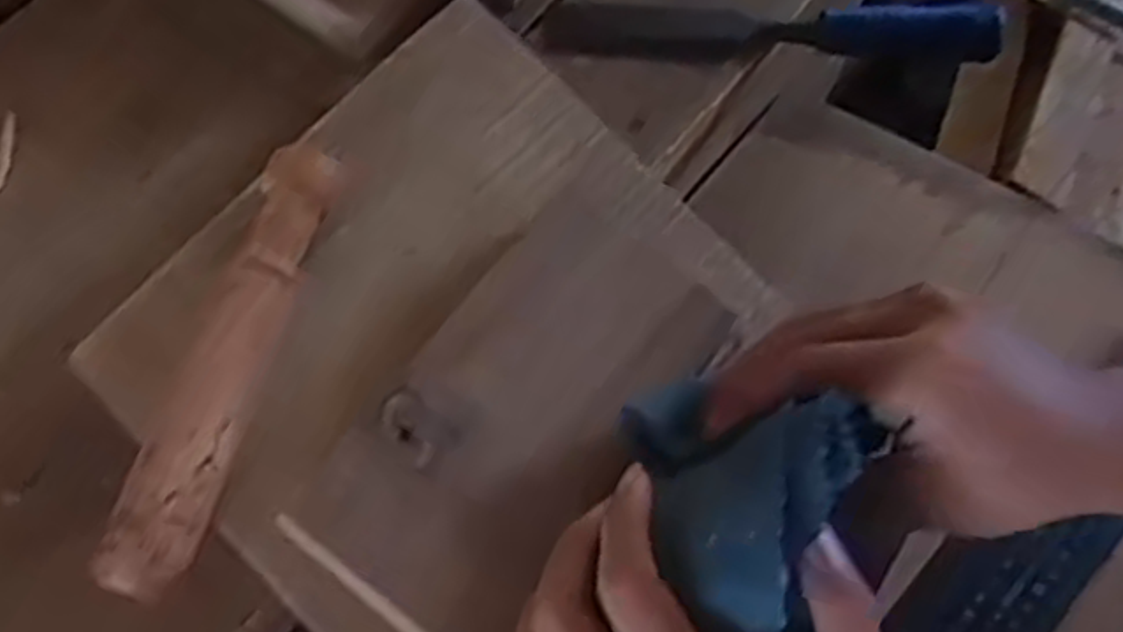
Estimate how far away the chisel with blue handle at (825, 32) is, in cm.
55.5
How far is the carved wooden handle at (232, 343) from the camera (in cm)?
42.8
